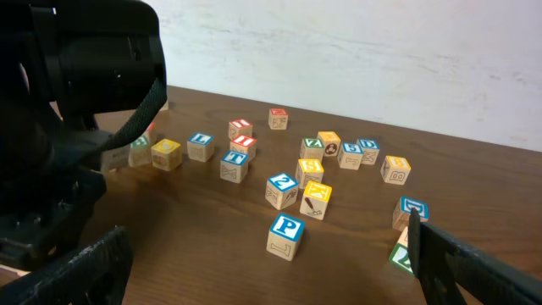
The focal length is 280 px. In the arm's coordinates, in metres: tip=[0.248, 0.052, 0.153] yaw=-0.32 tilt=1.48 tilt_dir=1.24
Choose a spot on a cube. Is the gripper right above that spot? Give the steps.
Cube: pixel (286, 227)
Spot straight below the gripper: below the image
Gap right in the image: about 0.027 m
Gap up in the image: about 0.137 m
Image right, in the arm's axes = (cos(yaw), sin(yaw)) = (cos(-0.32), sin(-0.32)) = (0.949, -0.315)
Image up, in the arm's axes = (-sin(yaw), cos(yaw)) = (0.315, 0.949)
Move = gap right * image right + gap up * image up = 0.027 * (0.949, -0.315) + 0.137 * (0.315, 0.949) = (0.069, 0.122) m
Target = tip + move = (0.248, 0.052) + (0.069, 0.122) = (0.317, 0.174) m
Length of the move = sqrt(0.069^2 + 0.122^2) = 0.140 m
Lined up (within 0.02 m)? 0.140 >= 0.02, so no
